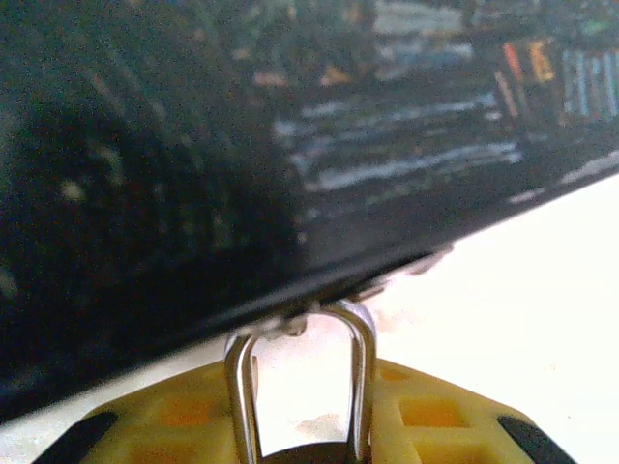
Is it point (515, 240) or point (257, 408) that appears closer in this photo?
point (257, 408)

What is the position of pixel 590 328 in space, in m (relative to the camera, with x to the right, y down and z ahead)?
(0.183, 0.059, 0.239)

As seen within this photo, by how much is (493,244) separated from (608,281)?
4.80 inches

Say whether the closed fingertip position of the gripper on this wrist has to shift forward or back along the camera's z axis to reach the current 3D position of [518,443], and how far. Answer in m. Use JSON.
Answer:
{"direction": "back", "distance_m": 0.038}

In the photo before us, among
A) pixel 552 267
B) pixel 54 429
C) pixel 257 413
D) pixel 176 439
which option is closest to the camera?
pixel 176 439

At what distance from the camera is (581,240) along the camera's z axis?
0.239m

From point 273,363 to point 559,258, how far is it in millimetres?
190

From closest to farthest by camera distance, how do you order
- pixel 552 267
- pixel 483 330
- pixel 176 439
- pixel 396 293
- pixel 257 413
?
pixel 176 439, pixel 257 413, pixel 396 293, pixel 483 330, pixel 552 267

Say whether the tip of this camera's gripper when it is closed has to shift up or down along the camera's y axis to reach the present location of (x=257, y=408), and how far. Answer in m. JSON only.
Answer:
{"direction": "down", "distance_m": 0.027}

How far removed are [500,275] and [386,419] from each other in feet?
0.532

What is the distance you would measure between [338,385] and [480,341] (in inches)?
3.34

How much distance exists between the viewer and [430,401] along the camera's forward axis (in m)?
0.071

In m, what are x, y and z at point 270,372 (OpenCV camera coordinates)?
(-0.012, 0.049, 0.137)

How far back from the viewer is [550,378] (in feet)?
0.711

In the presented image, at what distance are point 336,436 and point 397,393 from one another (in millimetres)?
90

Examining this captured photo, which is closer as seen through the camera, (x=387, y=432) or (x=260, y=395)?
(x=387, y=432)

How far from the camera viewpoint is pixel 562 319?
8.86 inches

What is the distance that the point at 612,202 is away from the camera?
259 mm

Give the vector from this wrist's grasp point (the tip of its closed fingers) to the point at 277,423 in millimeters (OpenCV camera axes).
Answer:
(-10, 34, 43)

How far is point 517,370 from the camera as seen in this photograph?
203mm

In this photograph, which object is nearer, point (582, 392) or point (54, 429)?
point (54, 429)

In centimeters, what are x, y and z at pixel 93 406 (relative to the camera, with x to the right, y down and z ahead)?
(-6.1, 5.0, 11.0)

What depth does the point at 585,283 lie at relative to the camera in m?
0.239

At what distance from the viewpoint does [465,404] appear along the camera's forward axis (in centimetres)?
6.7

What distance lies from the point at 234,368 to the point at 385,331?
9.6 centimetres

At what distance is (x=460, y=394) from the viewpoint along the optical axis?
0.231 ft

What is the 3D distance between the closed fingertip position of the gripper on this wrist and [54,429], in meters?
0.074
